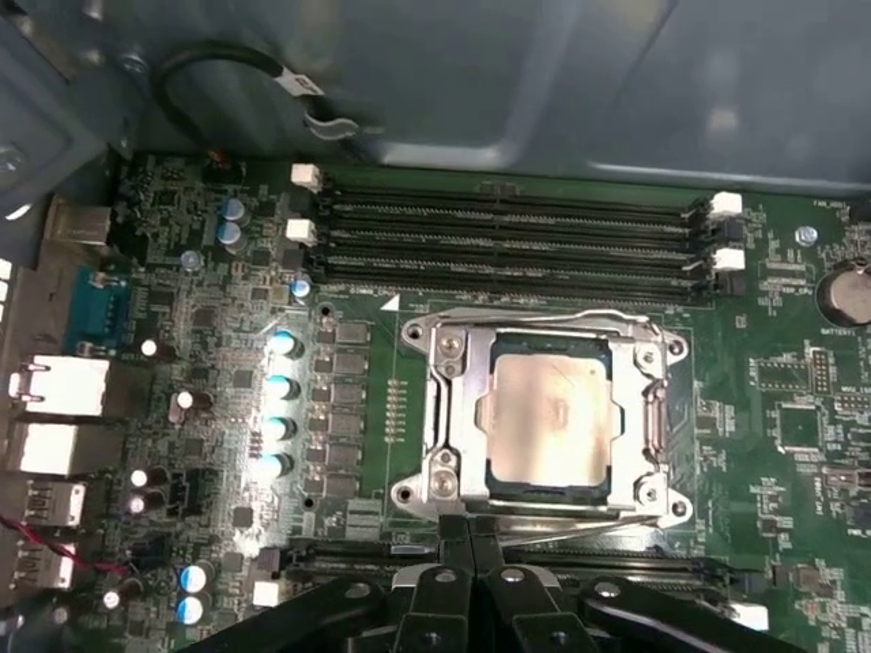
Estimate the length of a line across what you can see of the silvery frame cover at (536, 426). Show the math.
Physical size ~ 8.2 cm
Edge pixels: (424, 425), (665, 428)
Size in the image = sqrt((665 - 424)**2 + (428 - 425)**2) = 241 px
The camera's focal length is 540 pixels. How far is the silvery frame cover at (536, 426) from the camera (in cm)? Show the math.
Depth = focal length * physical size / size in the image = 540 * 8.2 / 241 = 18.4 cm
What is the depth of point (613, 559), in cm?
17.9
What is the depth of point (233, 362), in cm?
18.8
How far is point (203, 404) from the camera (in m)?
0.180
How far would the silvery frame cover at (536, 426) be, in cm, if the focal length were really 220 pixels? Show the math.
Depth = focal length * physical size / size in the image = 220 * 8.2 / 241 = 7.5 cm
